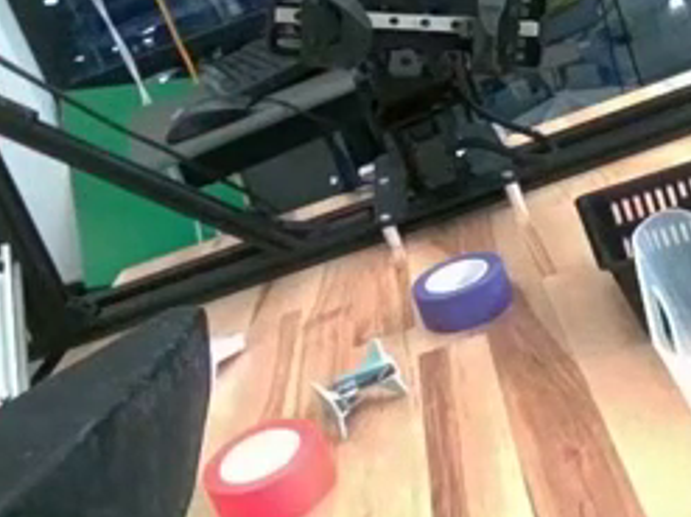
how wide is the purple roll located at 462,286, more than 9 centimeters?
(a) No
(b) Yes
(a) No
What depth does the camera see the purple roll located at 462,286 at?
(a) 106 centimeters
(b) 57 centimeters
(b) 57 centimeters
